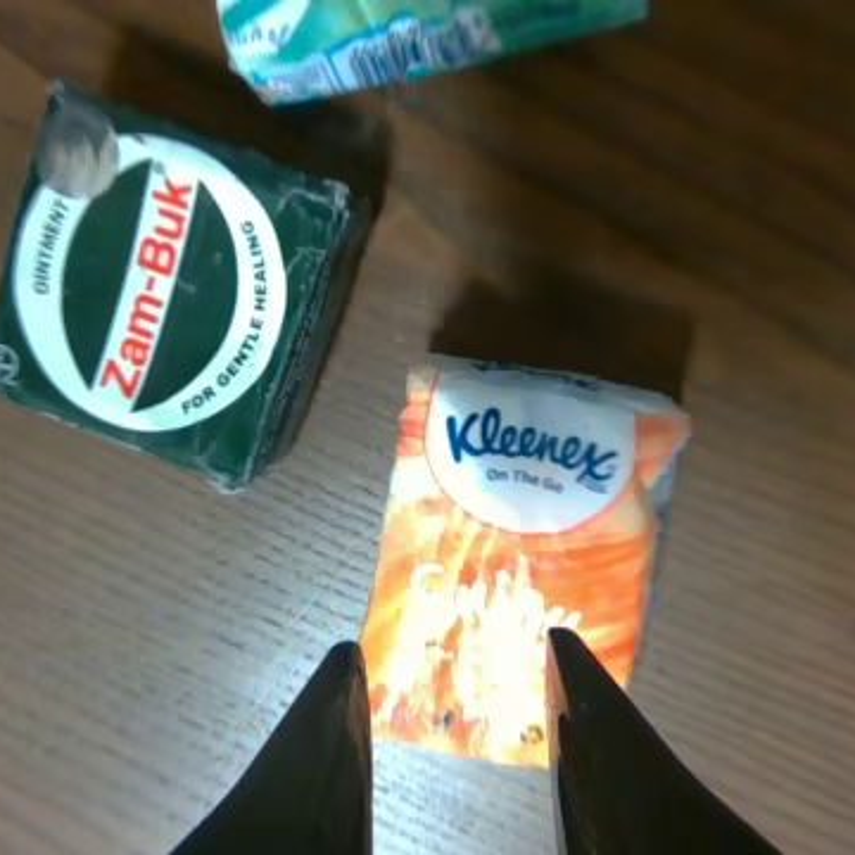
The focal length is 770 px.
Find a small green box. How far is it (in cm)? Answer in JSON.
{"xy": [184, 257], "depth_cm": 14.5}
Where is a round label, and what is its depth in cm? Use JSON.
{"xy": [98, 369], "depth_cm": 15.1}
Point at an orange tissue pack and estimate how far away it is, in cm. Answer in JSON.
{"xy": [535, 450], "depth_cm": 13.3}
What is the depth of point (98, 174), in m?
0.14
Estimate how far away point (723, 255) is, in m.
0.15
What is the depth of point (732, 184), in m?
0.15
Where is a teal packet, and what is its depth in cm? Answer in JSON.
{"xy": [314, 48], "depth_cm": 13.0}
